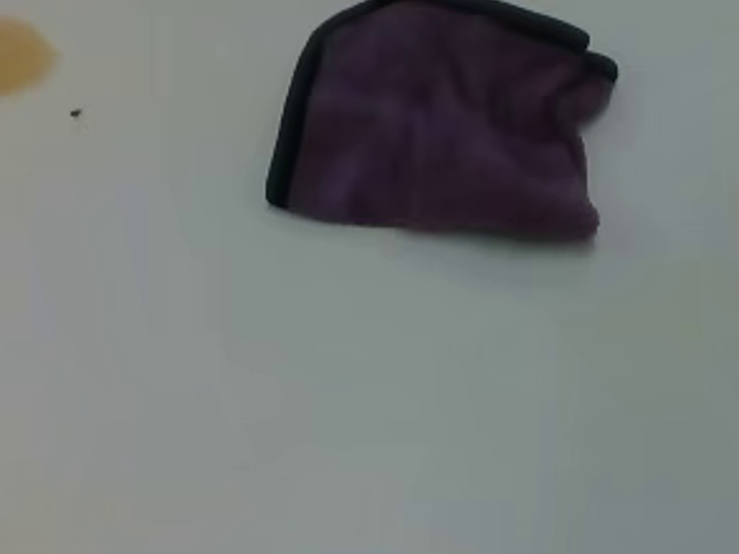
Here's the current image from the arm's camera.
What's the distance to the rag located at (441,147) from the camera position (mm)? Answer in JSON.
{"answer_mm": 567}

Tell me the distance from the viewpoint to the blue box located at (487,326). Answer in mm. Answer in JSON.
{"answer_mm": null}

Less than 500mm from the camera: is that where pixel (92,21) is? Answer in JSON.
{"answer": false}

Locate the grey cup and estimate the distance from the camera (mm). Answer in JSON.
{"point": null, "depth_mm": null}

